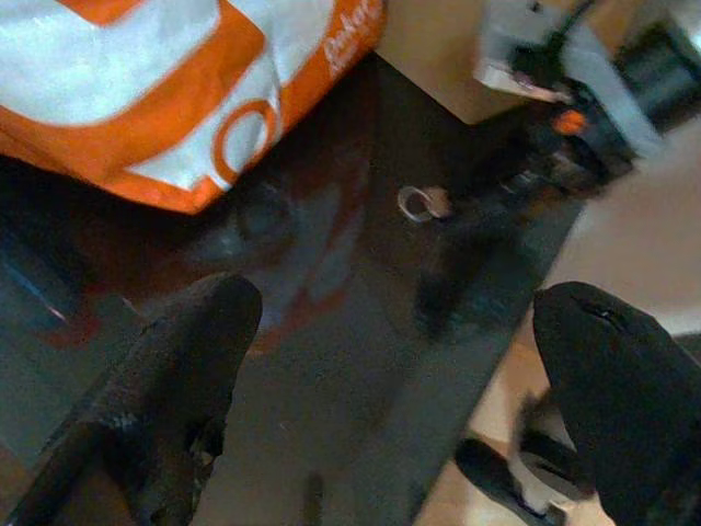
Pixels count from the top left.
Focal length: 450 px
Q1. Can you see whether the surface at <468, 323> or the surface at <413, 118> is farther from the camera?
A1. The surface at <413, 118>

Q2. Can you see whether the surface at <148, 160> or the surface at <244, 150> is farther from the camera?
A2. The surface at <244, 150>

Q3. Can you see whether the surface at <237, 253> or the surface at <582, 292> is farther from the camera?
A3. The surface at <237, 253>

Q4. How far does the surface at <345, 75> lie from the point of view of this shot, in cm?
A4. 39.2 cm

